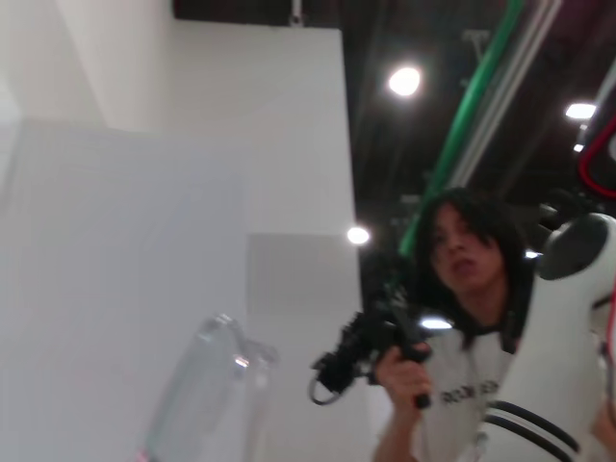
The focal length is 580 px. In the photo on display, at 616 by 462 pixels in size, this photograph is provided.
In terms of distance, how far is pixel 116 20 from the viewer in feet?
5.844

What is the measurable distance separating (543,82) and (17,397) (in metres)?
3.706

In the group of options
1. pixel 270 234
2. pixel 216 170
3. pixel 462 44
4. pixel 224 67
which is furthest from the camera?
pixel 462 44

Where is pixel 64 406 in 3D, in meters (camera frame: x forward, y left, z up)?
(0.806, 0.322, -0.236)

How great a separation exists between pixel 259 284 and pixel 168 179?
1118 millimetres

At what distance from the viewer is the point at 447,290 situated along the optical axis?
3.971 feet

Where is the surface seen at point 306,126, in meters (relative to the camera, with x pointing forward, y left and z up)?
(2.445, -0.022, 0.447)

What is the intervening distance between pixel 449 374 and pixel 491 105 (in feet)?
8.102

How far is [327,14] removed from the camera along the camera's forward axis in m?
2.867

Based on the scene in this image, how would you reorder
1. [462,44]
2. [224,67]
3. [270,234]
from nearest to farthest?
1. [270,234]
2. [224,67]
3. [462,44]

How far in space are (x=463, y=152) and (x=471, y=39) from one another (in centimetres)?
78.5

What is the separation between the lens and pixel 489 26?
3.748m

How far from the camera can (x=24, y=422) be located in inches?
30.97

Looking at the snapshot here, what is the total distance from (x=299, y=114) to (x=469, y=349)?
154.7 centimetres

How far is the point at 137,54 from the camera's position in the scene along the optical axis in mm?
2031

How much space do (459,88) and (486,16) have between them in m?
0.555

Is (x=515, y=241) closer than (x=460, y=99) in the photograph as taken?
Yes

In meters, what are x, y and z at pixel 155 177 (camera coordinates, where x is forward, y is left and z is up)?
(1.019, 0.253, 0.097)

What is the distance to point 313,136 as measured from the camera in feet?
7.933

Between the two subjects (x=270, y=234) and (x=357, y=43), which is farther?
(x=357, y=43)

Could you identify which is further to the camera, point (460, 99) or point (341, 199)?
point (460, 99)

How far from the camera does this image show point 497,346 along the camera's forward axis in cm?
113.2

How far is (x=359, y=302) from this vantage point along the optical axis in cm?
205.4
